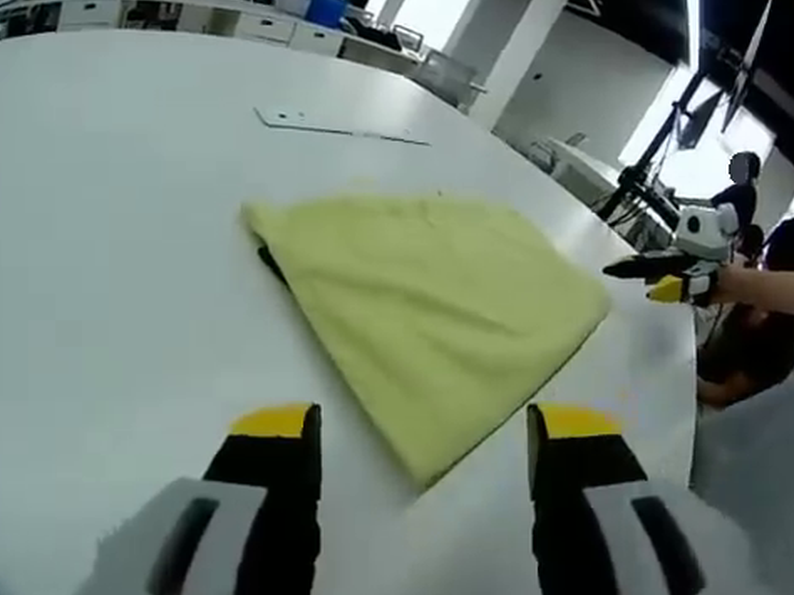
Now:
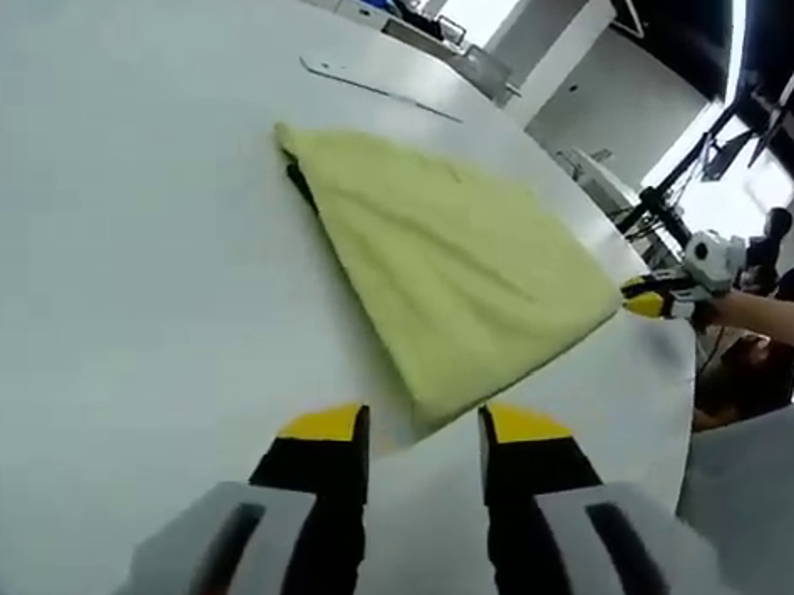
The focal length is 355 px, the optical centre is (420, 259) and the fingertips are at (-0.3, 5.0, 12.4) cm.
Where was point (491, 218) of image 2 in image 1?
[468, 253]
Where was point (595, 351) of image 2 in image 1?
[588, 358]
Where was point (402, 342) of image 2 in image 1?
[389, 414]
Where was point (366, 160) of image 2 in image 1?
[337, 225]
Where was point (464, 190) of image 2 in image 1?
[440, 230]
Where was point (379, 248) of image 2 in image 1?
[358, 322]
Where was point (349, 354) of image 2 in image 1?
[338, 432]
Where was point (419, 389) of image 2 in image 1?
[409, 455]
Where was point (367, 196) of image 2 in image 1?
[342, 270]
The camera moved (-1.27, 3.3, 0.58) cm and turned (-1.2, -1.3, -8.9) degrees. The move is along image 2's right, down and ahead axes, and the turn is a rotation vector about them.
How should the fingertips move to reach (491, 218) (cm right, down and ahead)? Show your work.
Same point in image 1: (468, 253)
Lens distortion: small
Without the rotation = (468, 253) rotated by (1.2, 1.3, 8.9) degrees = (477, 254)
Disparity in y = 254 - 218 = 36 px
Pixels from centre = 254 - 259 = -5 px
Depth = (focal length * move down - pixels from centre * move ahead) / disparity = (355 * 3.3 - (-5) * 0.58) / 36 = (1171.5 - (-2.9)) / 36 = 1174.4 / 36 = 32.6 cm
Right of the camera: about 6.7 cm
Down from the camera: about -3.8 cm
From the fingertips = (right, down, depth) - fingertips = (6.7, -3.8, 32.6) - (-0.3, 5.0, 12.4) = (7.0, -8.8, 20.2) cm
Between the fingers? no
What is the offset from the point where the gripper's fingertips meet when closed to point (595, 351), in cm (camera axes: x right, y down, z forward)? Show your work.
Same point in image 1: (588, 358)
Lens distortion: too large to triangulate
Estimated depth: about 27.5 cm
Right of the camera: about 15.3 cm
Down from the camera: about 8.0 cm
From the fingertips = (right, down, depth) - fingertips = (15.3, 8.0, 27.5) - (-0.3, 5.0, 12.4) = (15.6, 3.0, 15.1) cm
Between the fingers? no
